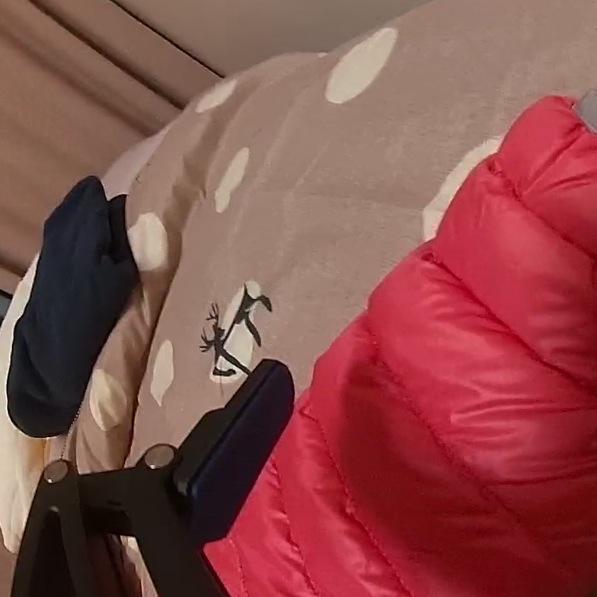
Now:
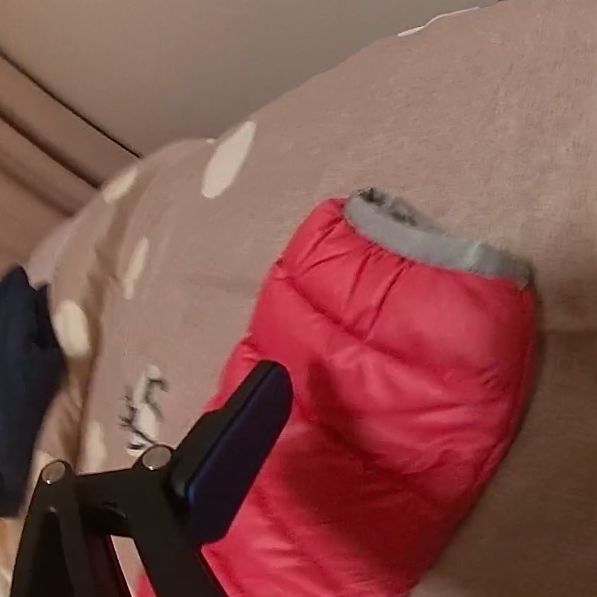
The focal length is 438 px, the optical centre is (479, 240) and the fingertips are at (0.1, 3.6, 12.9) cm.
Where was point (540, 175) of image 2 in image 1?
out of view
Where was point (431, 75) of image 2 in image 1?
out of view
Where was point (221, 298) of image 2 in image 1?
[360, 208]
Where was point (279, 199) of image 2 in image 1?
[445, 100]
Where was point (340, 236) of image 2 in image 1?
[588, 148]
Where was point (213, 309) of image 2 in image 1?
[347, 220]
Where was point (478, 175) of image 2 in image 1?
out of view
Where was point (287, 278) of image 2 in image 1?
[511, 193]
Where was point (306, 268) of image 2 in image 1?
[546, 185]
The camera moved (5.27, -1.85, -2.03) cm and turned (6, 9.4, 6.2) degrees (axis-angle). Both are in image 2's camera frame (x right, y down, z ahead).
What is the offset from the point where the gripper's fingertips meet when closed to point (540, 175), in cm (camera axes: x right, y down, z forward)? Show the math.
Same point in image 1: out of view, so can't triangulate
Estimated depth ≈ 14.8 cm
Right of the camera = (x − centre x) × depth / focal length = (540 − 479) × 14.8 / 438 = 2.1 cm
Down from the camera = (y − centre y) × depth / focal length = (175 − 240) × 14.8 / 438 = -2.2 cm
From the fingertips = (right, down, depth) − fingertips = (2.1, -2.2, 14.8) − (0.1, 3.6, 12.9) = (2.0, -5.8, 1.9) cm
Between the fingers? no
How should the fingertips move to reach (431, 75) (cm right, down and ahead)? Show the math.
Same point in image 1: out of view, so can't triangulate
Estimated depth ≈ 20.2 cm
Right of the camera ≈ -2.3 cm
Down from the camera ≈ -8.1 cm
From the fingertips = (right, down, depth) − fingertips = (-2.3, -8.1, 20.2) − (0.1, 3.6, 12.9) = (-2.4, -11.7, 7.3) cm
Between the fingers? no
